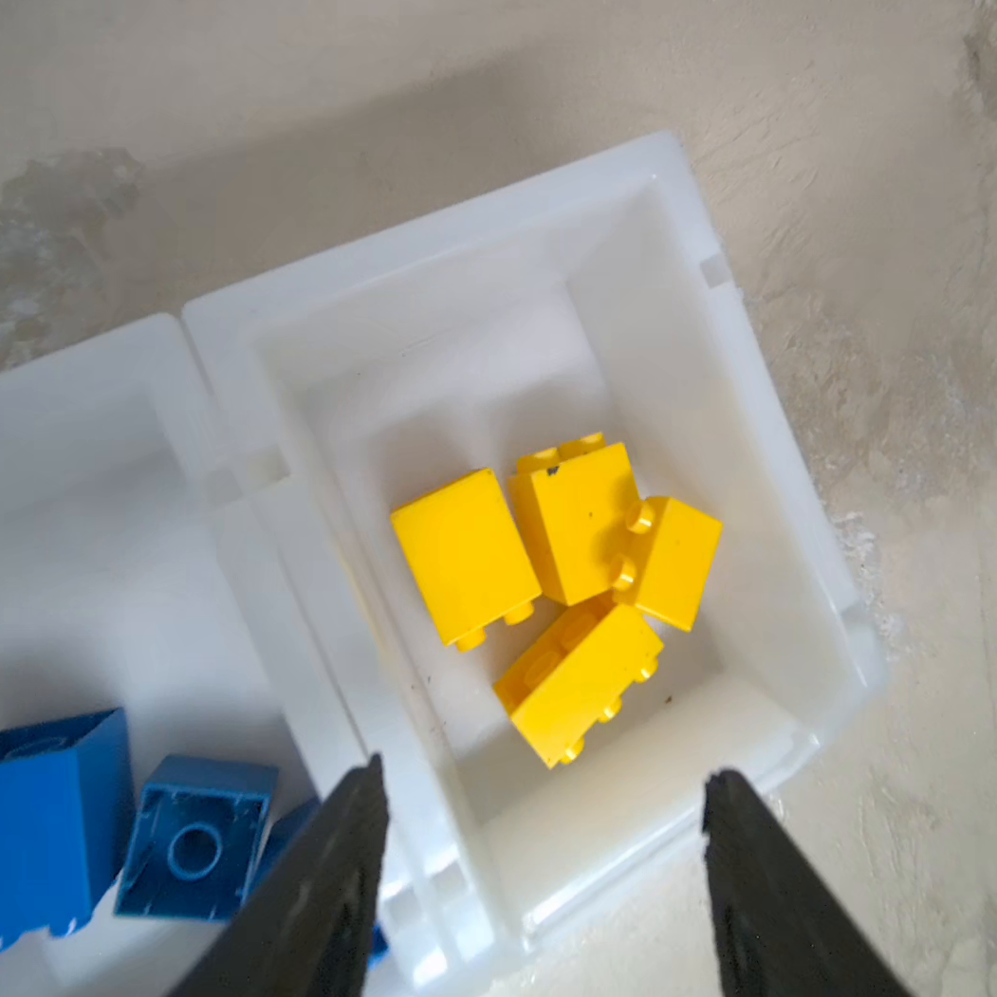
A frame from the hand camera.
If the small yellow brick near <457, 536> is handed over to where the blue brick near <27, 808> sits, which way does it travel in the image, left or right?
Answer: Left.
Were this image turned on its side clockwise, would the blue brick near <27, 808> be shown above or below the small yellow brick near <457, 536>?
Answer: Above.
